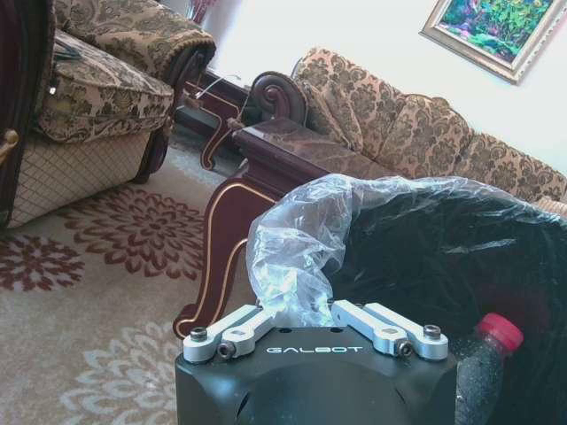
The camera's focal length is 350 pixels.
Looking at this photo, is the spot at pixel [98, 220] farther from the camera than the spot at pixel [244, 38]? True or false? False.
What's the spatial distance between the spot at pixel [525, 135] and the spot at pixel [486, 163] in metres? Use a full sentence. Taking depth into account, the spot at pixel [525, 135] and the spot at pixel [486, 163] are 0.53 m apart.
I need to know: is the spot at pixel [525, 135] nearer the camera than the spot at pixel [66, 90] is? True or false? False.
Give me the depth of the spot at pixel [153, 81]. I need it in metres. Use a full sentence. The image puts the spot at pixel [153, 81] at a depth of 1.11 m.
